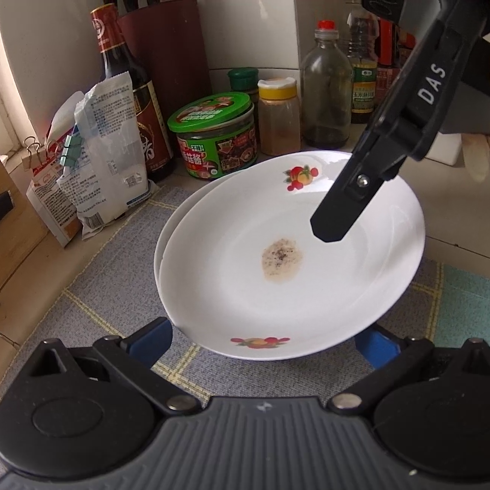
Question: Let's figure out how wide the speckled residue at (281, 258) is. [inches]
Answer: 1.1 inches

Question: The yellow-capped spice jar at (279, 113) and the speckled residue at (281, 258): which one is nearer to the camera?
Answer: The speckled residue is in front.

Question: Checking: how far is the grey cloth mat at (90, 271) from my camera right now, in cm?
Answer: It's 24.7 centimeters away.

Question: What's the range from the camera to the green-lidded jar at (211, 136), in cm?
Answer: Maybe 28.0 centimeters.

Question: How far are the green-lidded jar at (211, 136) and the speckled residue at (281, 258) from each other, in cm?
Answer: Close to 17.2 centimeters.

